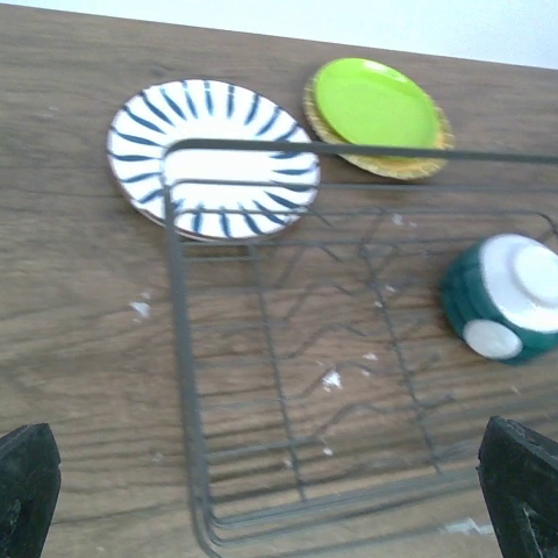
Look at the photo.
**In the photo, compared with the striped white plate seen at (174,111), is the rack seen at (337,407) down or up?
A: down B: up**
A

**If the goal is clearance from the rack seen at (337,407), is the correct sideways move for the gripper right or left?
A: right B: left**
B

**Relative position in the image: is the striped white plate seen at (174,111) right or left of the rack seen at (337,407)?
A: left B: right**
A

